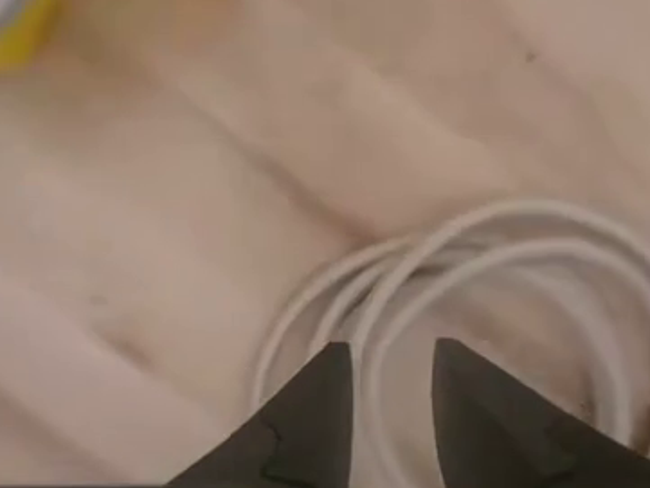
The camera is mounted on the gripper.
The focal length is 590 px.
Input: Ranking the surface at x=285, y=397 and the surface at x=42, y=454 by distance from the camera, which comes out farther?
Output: The surface at x=42, y=454
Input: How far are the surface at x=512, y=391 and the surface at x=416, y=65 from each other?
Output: Approximately 141 mm
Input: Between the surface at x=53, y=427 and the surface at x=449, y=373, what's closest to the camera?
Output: The surface at x=449, y=373
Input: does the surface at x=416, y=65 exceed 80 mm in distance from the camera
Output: Yes
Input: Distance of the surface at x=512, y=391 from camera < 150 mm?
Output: Yes
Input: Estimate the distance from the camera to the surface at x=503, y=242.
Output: Approximately 206 mm
